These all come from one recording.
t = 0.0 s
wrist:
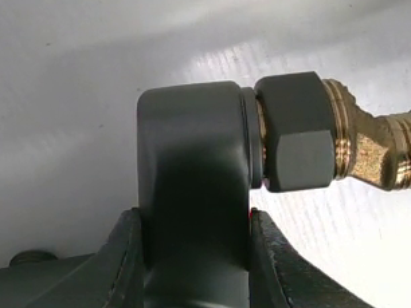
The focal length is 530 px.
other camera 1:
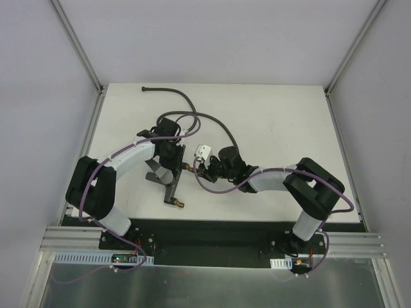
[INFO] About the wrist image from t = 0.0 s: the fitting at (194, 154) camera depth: 5 inches
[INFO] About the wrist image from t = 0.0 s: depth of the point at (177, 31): 6 inches
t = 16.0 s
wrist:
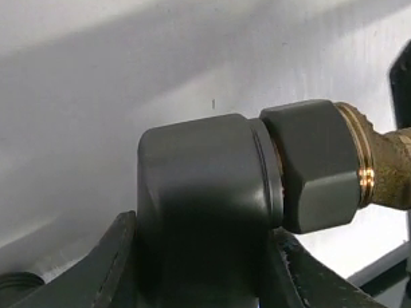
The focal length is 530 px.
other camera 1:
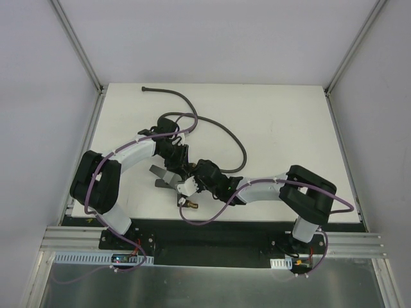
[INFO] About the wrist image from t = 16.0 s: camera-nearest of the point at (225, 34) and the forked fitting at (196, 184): the forked fitting at (196, 184)
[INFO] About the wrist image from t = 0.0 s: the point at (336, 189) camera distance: 8 inches
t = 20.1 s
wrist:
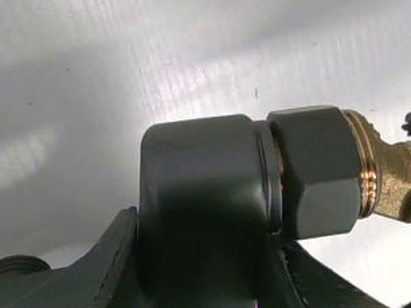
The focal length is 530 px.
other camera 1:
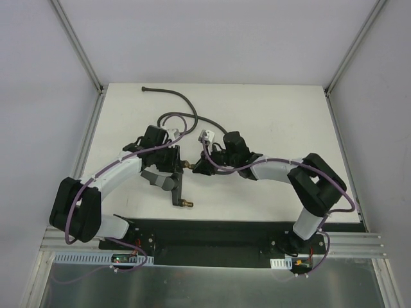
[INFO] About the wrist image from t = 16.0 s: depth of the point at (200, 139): 5 inches
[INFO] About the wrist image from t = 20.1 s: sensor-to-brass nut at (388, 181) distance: 5 inches
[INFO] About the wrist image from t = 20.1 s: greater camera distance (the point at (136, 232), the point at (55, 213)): the point at (55, 213)
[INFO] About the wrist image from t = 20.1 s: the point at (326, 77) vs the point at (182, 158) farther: the point at (326, 77)
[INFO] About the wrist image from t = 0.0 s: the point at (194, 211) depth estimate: 5 inches
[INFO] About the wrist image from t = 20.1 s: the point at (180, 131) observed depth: 5 inches
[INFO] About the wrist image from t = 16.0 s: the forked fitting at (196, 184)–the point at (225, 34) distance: 3 inches
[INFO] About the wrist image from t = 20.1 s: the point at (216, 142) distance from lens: 4 inches
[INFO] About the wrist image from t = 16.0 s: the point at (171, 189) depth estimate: 4 inches
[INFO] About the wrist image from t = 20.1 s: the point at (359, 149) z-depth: 4 inches
